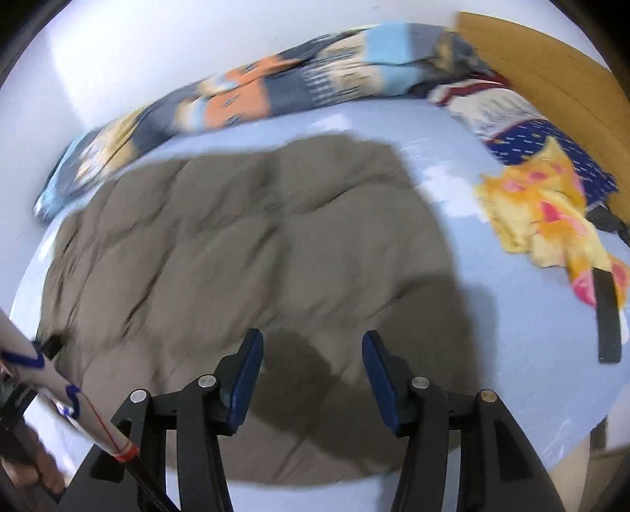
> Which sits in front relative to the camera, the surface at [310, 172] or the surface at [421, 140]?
the surface at [310, 172]
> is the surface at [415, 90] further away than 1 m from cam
no
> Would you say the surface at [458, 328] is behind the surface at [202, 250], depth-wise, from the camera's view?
no
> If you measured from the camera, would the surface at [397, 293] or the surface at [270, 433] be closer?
the surface at [270, 433]
